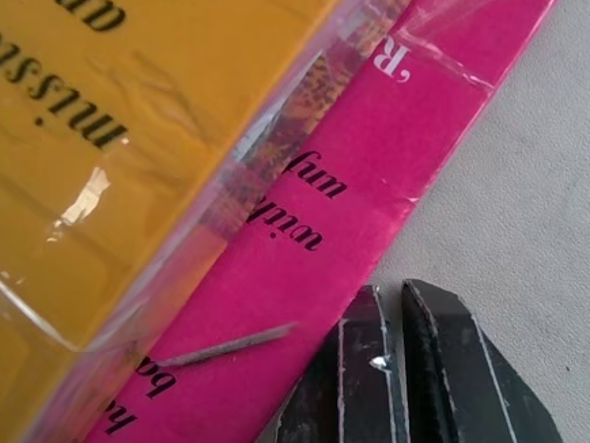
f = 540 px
From the camera's point of view, which is nearer: the spot at x=109, y=409 or the spot at x=195, y=108?
Answer:
The spot at x=195, y=108.
Depth to the spot at x=528, y=95, please. In inches, please.
Answer:
4.2 in.
I'm trying to tell which is farther from the camera, the spot at x=169, y=197 or the spot at x=575, y=222.
Answer:
The spot at x=575, y=222.
How far into the scene is the spot at x=186, y=80, counting from the camera? In inches, please.
Answer:
2.6 in.
How much distance lies between the spot at x=8, y=389 and the spot at x=575, y=222, point to point? In inches, please.
Answer:
3.9 in.
